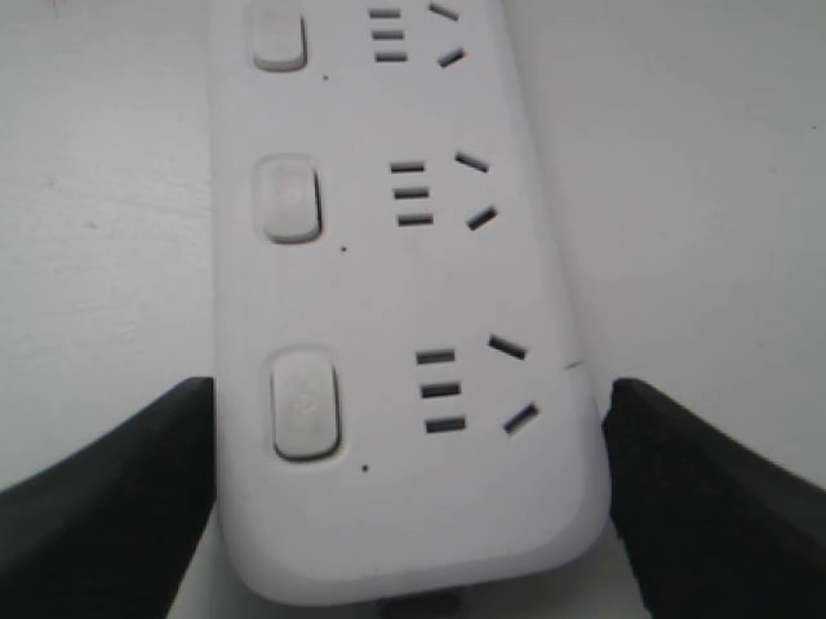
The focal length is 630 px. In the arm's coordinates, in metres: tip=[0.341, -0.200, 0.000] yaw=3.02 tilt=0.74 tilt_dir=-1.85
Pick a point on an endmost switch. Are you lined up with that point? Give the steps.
Endmost switch: at (302, 374)
Spot straight below the gripper: (419, 450)
Error right in the picture ≈ -0.023 m
Error up in the picture ≈ 0.012 m
Picture right, in the arm's axes = (cos(yaw), sin(yaw)) = (cos(3.02), sin(3.02)) = (-0.993, 0.121)
Picture up, in the arm's axes = (-sin(yaw), cos(yaw)) = (-0.121, -0.993)
Move = error right · picture right + error up · picture up = -0.023 · (-0.993, 0.121) + 0.012 · (-0.121, -0.993) = (0.021, -0.015) m
Goal = tip + move = (0.341, -0.200) + (0.021, -0.015) = (0.362, -0.215) m
Distance to move = √(0.021² + (-0.015)²) = 0.026 m
Lined up (within 0.02 m)? 0.026 ≥ 0.02, so no
